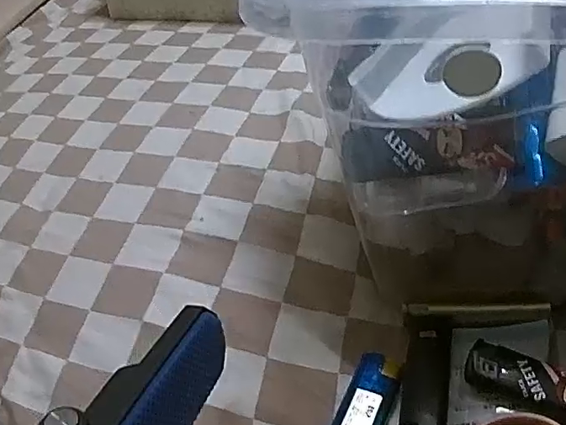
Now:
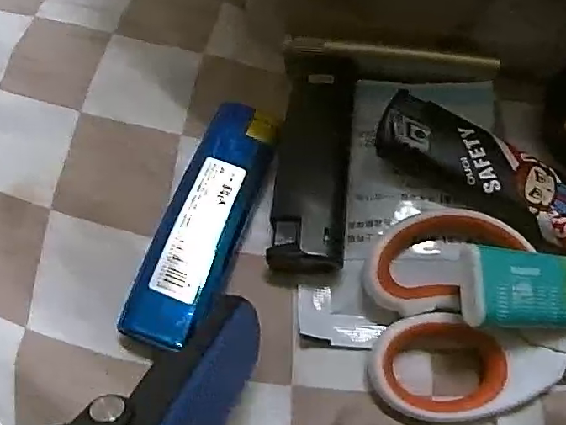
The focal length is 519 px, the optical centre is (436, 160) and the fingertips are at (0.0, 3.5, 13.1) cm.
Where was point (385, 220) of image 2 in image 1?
[472, 423]
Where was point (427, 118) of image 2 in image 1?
[497, 356]
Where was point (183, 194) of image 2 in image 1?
[343, 411]
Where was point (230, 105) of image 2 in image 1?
[369, 354]
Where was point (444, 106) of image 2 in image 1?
[509, 346]
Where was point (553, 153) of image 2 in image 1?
out of view
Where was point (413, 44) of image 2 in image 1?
[488, 301]
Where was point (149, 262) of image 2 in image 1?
out of view
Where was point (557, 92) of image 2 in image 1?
out of view
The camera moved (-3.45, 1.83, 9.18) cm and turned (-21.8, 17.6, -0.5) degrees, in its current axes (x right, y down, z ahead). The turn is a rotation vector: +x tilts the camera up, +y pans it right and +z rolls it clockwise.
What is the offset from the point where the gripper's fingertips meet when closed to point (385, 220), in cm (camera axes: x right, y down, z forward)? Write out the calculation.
In image 1: (472, 423)
Lens distortion: too large to triangulate
Depth ≈ 16.1 cm
Right of the camera = (x − centre x) × depth / focal length = (385 − 436) × 16.1 / 519 = -1.6 cm
Down from the camera = (y − centre y) × depth / focal length = (220 − 160) × 16.1 / 519 = 1.9 cm
Offset = (right, down, depth) − fingertips = (-1.6, 1.9, 16.1) − (0.0, 3.5, 13.1) = (-1.6, -1.6, 3.0) cm
If I closed now, would that point be between the fingertips? no
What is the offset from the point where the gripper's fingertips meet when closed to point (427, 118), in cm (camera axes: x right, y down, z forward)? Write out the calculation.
In image 1: (497, 356)
Lens distortion: too large to triangulate
Depth ≈ 16.9 cm
Right of the camera = (x − centre x) × depth / focal length = (427 − 436) × 16.9 / 519 = -0.3 cm
Down from the camera = (y − centre y) × depth / focal length = (118 − 160) × 16.9 / 519 = -1.4 cm
Offset = (right, down, depth) − fingertips = (-0.3, -1.4, 16.9) − (0.0, 3.5, 13.1) = (-0.3, -4.9, 3.8) cm
If I closed now, would that point be between the fingertips? no
